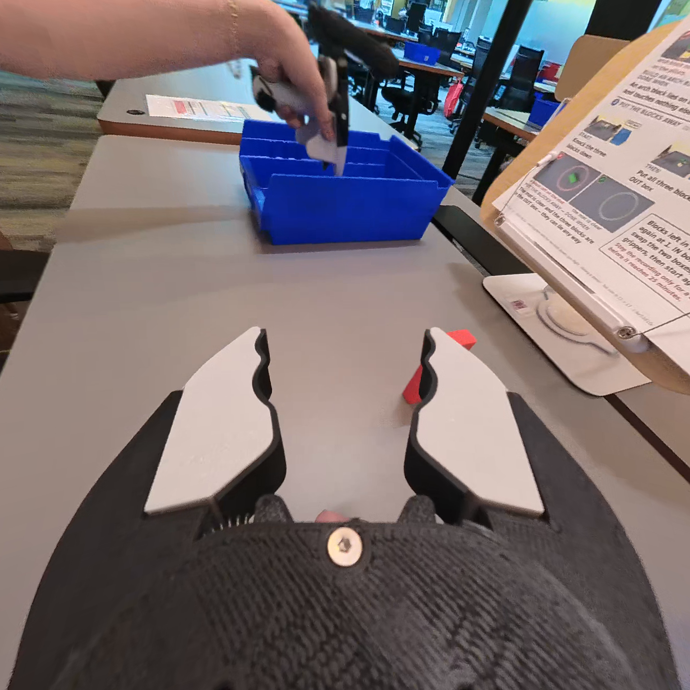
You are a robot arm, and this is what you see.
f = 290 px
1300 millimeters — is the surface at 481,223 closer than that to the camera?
Yes
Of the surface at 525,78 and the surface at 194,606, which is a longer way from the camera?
The surface at 525,78
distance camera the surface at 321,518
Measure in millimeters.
Approximately 212 millimeters
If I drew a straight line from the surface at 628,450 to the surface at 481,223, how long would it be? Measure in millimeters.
Approximately 482 millimeters
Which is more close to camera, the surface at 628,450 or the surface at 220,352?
The surface at 220,352
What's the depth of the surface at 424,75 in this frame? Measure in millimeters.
Approximately 2774 millimeters
